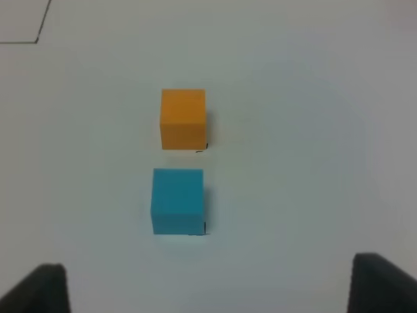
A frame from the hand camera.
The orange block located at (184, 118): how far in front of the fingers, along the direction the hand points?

0.297 m

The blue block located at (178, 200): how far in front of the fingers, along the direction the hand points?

0.229 m

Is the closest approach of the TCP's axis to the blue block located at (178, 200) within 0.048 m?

No

